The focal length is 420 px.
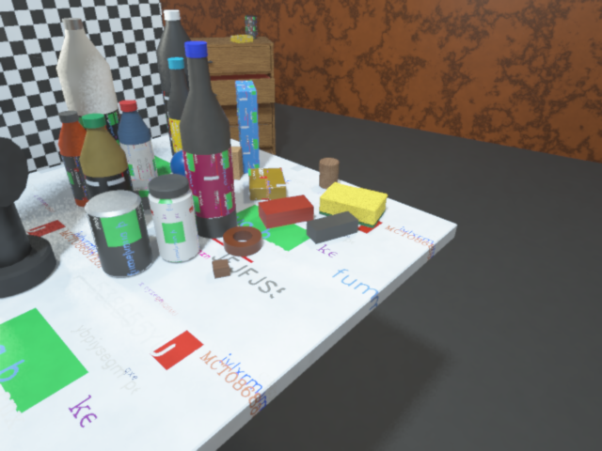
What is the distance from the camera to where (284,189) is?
82.7 centimetres

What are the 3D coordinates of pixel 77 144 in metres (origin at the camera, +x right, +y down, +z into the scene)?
(-0.390, -0.142, 0.742)

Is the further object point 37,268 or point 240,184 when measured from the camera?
point 240,184

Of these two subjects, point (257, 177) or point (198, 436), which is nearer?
point (198, 436)

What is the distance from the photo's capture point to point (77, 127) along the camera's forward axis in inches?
29.23

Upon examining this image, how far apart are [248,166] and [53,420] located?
61.4 cm

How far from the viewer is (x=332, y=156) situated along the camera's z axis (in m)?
2.908

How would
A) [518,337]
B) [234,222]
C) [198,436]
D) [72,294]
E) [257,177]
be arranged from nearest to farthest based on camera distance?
[198,436] < [72,294] < [234,222] < [257,177] < [518,337]

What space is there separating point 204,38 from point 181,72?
5.848ft

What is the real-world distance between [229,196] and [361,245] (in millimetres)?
232

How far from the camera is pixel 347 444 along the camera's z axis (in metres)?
1.161

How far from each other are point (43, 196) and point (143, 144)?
9.24 inches

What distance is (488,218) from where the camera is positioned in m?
2.217

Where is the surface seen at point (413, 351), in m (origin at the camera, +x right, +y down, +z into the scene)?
(0.382, 0.430, 1.443)

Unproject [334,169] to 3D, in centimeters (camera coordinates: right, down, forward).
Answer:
(6.7, -11.3, 85.5)

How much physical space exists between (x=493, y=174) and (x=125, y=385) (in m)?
2.682

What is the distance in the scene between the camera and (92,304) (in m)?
0.574

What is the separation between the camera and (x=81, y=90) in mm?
752

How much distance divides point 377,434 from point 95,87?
3.613 ft

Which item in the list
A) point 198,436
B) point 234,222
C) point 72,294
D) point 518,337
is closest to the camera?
point 198,436

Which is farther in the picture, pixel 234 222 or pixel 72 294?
pixel 234 222

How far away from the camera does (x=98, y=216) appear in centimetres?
56.6

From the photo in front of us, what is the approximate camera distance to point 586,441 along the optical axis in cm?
117.8
